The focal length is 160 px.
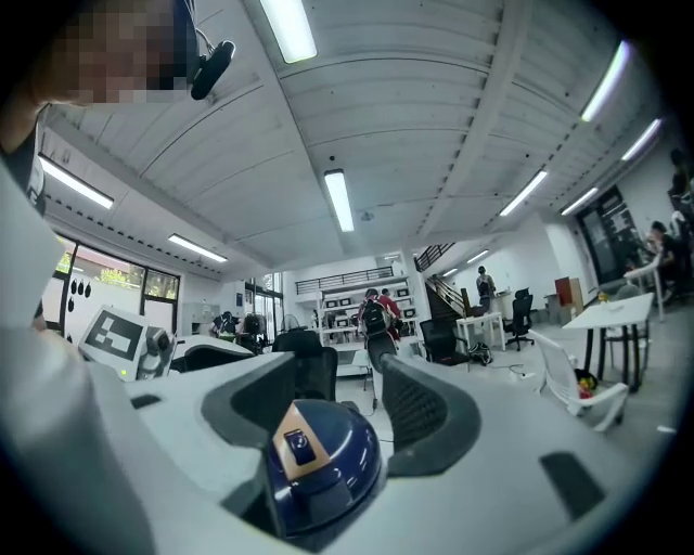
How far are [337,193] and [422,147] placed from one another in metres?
1.149

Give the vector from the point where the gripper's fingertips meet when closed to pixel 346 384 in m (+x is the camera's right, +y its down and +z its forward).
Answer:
(0.158, 1.874, 2.519)

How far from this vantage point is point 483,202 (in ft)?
7.823

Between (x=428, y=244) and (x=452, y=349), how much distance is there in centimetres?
242.3

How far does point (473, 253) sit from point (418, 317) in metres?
2.942

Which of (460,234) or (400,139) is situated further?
(460,234)

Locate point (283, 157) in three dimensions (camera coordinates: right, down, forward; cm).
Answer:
(-58.1, -127.4, 147.5)

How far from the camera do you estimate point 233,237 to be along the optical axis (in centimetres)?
275.7

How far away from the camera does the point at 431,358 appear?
70.26 inches

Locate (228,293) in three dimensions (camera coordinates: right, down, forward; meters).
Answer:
(-3.224, 0.481, 4.286)

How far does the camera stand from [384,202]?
2.419 meters

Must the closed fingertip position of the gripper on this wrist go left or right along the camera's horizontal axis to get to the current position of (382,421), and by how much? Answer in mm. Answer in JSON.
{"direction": "right", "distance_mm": 511}

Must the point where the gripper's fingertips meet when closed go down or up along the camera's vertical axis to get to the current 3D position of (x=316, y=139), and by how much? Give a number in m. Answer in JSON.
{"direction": "up", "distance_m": 1.423}

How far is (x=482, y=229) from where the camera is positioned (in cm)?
327.4

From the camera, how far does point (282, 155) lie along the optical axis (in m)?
1.443

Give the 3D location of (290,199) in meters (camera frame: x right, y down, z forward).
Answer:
(-0.670, -1.077, 2.119)

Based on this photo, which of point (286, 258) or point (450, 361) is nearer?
point (450, 361)

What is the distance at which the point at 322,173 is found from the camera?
5.878ft

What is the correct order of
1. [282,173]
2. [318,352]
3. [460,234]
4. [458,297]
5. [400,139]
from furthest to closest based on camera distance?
1. [458,297]
2. [460,234]
3. [282,173]
4. [400,139]
5. [318,352]

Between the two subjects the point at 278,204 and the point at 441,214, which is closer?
the point at 278,204

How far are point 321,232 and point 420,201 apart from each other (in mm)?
1852

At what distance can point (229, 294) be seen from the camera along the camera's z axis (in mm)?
4307

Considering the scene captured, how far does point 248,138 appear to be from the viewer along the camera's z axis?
116.5cm

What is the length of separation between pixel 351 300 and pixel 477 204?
3.203m

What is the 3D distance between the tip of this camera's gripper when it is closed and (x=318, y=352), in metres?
1.036

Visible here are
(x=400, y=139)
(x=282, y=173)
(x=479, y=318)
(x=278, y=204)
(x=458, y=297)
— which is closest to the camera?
(x=400, y=139)

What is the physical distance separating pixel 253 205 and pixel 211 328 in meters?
3.008
